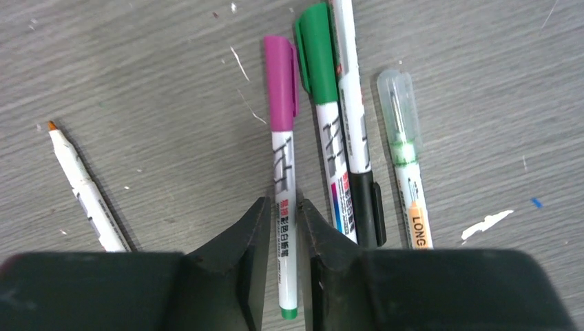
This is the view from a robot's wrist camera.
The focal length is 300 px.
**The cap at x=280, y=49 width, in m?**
Roughly 0.014 m.

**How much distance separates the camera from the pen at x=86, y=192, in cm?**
Roughly 14.4 cm.

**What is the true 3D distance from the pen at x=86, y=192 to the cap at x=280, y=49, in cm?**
Roughly 11.5 cm.

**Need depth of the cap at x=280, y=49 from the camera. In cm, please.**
Roughly 12.7 cm.

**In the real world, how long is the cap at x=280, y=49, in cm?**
Roughly 4.0 cm.

